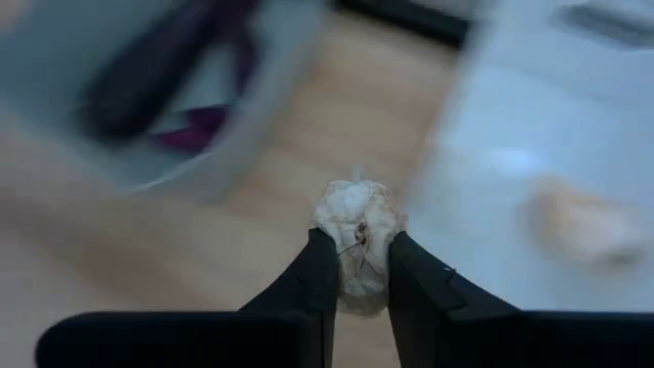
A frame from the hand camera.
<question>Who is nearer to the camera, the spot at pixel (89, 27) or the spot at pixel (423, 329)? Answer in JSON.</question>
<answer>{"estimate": "spot at pixel (423, 329)"}</answer>
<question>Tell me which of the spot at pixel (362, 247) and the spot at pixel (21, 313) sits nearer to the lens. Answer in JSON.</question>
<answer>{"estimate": "spot at pixel (362, 247)"}</answer>
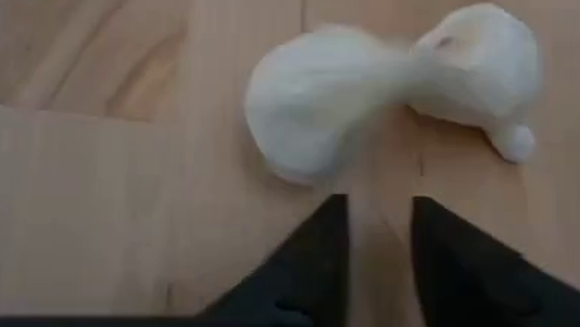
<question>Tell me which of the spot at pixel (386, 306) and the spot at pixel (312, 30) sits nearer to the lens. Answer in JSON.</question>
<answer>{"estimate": "spot at pixel (386, 306)"}</answer>
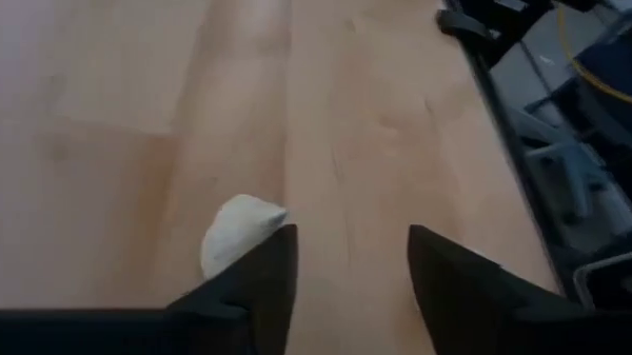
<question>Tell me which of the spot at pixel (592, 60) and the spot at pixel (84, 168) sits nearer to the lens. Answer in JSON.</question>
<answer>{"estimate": "spot at pixel (84, 168)"}</answer>
